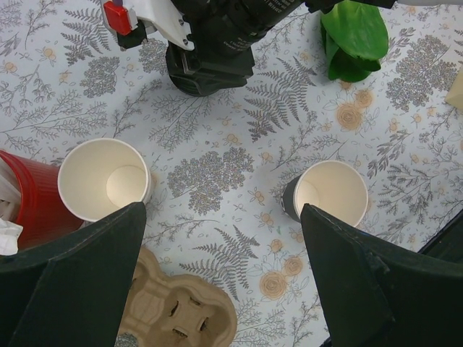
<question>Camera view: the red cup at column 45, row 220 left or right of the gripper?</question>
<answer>Left.</answer>
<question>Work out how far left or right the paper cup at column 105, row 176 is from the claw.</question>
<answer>Left 15.9 cm.</answer>
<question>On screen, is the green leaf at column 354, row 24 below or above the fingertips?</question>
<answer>Above.</answer>
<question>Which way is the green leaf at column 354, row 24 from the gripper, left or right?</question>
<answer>Right.</answer>
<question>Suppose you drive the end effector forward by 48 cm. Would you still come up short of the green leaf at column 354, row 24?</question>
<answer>No.</answer>
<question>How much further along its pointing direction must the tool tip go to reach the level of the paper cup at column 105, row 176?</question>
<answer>15.6 cm.</answer>
